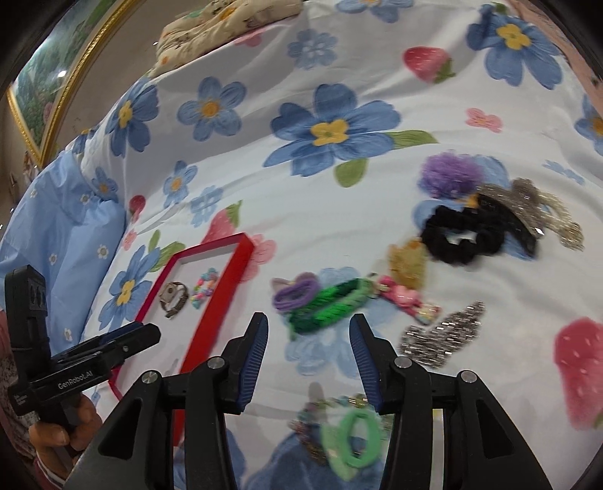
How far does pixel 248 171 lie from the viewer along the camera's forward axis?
1.487 ft

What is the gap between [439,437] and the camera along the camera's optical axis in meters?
0.098

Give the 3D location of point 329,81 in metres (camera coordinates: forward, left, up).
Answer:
(0.385, -0.050, 0.376)

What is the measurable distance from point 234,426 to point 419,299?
19.1cm

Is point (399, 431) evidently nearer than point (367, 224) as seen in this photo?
Yes

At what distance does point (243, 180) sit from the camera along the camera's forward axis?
17.05 inches

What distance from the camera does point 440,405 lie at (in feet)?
0.200

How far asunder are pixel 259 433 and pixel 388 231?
0.740 feet

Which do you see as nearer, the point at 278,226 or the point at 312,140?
the point at 278,226

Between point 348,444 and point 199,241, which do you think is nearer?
point 348,444

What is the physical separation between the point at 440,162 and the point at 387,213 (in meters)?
0.095

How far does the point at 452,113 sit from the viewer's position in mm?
306

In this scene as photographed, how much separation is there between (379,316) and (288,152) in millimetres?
371

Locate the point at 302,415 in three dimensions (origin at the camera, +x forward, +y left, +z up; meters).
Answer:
(0.149, 0.003, -0.120)

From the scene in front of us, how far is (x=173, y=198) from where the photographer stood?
53.8 cm

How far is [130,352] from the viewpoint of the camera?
0.133 metres

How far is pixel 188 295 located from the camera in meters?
0.324
